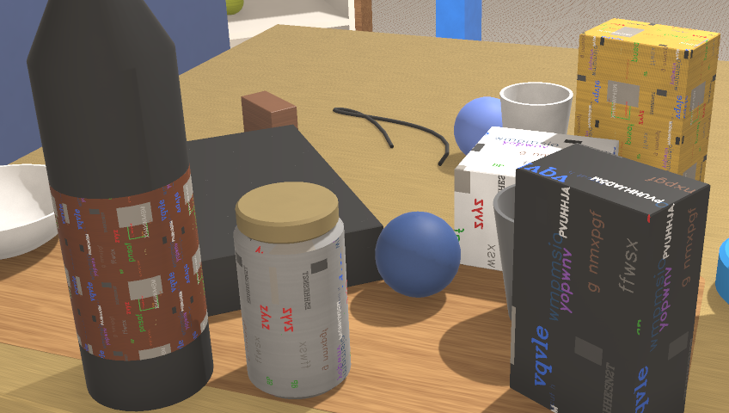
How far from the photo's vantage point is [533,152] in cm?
82.5

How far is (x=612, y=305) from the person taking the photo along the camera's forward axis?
0.582m

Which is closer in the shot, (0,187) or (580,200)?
(580,200)

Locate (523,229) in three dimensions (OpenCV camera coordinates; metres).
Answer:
(0.098, 0.014, 0.618)

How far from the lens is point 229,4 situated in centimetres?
226.0

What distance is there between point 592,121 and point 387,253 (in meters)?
0.228

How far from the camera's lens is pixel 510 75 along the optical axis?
1.292m

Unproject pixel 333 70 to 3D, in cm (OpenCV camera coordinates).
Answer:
(-4.2, -18.0, 133.8)

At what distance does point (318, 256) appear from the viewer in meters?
0.628

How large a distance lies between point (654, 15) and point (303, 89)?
140.17 inches

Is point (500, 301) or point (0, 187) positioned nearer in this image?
point (500, 301)

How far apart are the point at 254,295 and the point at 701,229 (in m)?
0.275

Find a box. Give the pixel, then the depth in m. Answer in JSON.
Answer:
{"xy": [604, 282], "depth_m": 0.581}

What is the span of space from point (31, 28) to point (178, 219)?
27.16 inches

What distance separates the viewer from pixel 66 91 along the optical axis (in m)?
0.576

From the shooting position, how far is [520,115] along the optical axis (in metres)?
0.898

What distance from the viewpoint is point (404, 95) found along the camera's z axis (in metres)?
1.234

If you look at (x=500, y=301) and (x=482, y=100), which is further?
(x=482, y=100)
